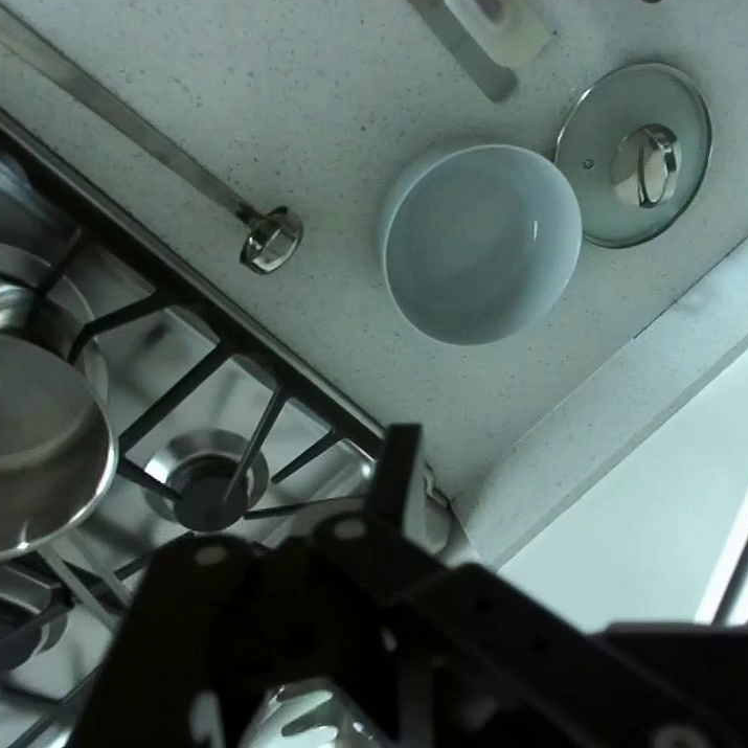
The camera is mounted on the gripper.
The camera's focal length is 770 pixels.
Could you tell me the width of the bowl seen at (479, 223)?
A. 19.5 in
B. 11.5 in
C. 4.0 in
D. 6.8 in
D
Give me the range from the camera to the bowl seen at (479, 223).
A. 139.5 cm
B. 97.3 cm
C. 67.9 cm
C
